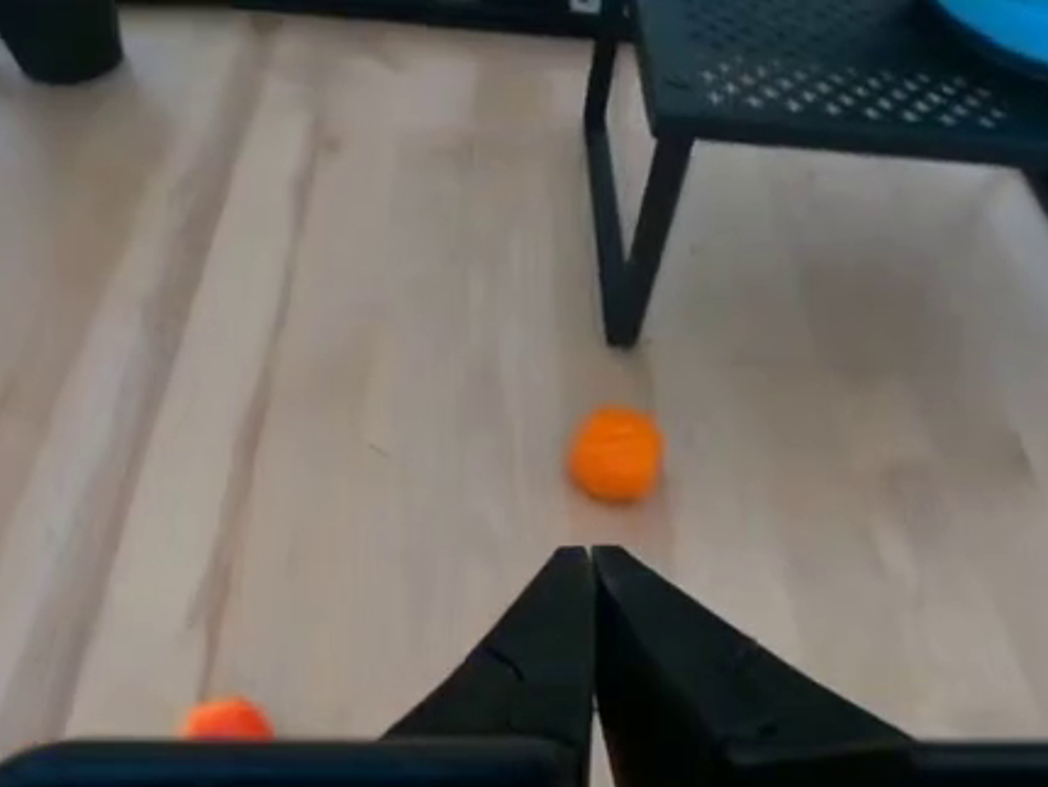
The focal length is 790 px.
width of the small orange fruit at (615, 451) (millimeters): 39
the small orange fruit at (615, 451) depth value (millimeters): 341
